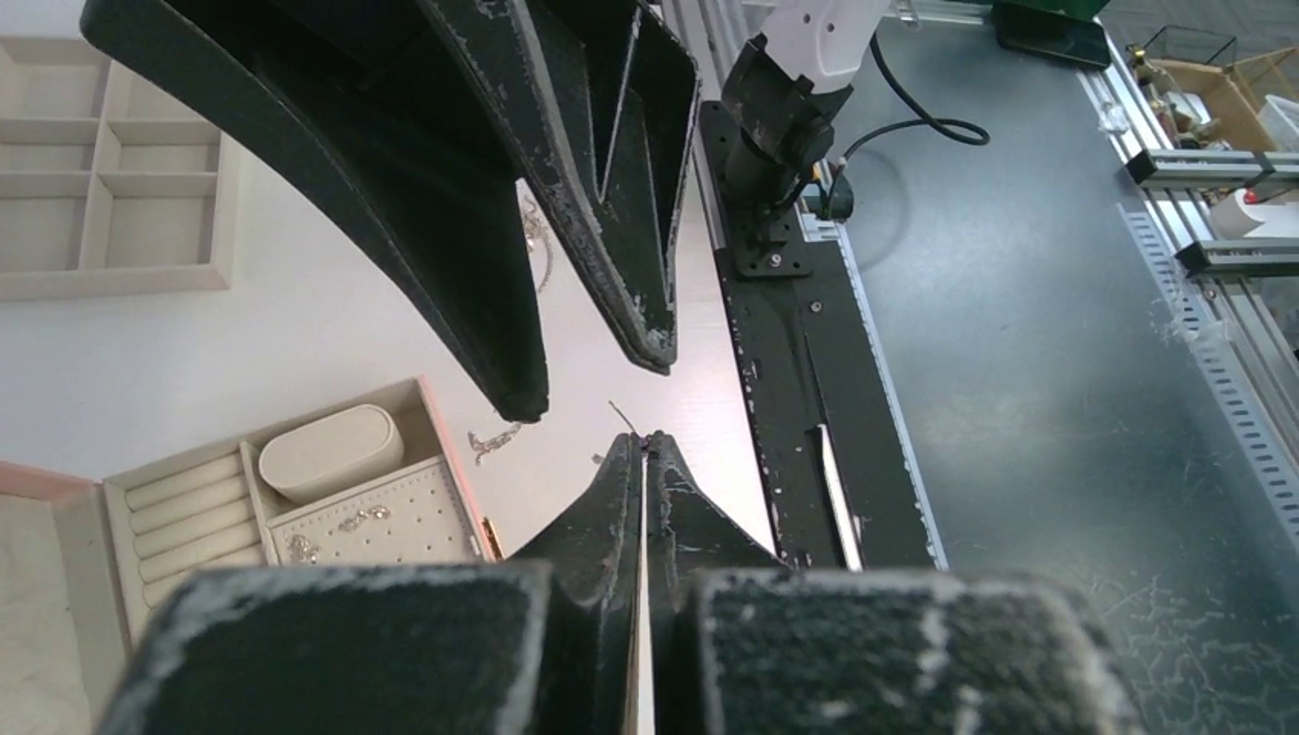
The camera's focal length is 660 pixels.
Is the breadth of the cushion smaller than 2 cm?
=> nope
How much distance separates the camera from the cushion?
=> 36.3 cm
